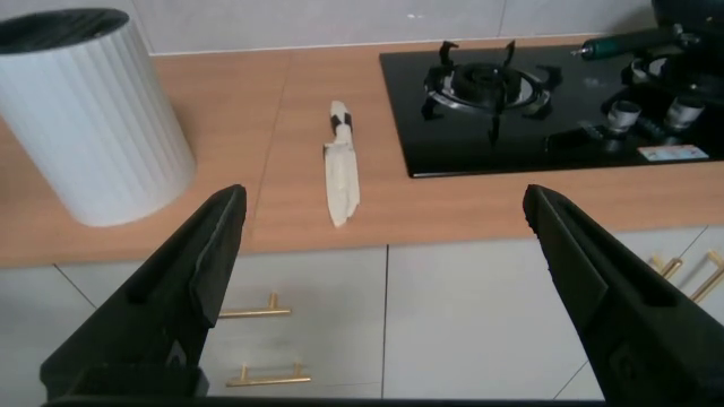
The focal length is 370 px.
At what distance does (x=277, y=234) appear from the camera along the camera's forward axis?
39.4 centimetres

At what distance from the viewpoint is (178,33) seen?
2.570 ft

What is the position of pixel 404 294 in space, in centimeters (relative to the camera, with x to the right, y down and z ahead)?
(5.7, 12.1, 48.5)

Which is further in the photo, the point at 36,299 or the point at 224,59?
the point at 224,59

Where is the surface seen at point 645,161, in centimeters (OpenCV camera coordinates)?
(36.5, -5.3, 47.0)

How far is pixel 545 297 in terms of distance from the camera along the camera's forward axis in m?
0.522

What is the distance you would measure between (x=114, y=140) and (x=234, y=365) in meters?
0.426

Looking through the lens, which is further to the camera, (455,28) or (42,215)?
(455,28)

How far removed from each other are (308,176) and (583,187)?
1.091 feet

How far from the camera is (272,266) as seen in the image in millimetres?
418

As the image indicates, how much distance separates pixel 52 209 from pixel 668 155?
768mm

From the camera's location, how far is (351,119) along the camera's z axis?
21.25 inches

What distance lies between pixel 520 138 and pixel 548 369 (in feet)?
1.677

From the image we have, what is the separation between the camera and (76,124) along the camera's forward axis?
331mm

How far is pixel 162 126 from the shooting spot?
16.09 inches

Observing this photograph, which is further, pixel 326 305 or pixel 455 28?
pixel 455 28

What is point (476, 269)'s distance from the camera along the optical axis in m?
0.451

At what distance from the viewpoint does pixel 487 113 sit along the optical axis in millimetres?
563

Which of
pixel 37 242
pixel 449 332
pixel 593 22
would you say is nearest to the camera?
pixel 37 242

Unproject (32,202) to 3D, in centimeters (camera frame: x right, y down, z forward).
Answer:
(-39.6, 0.1, 44.3)

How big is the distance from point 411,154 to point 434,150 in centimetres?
3.4

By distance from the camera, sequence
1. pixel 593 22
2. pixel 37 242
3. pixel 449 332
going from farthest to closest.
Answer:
1. pixel 593 22
2. pixel 449 332
3. pixel 37 242

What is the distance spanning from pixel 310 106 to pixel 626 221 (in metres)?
0.457
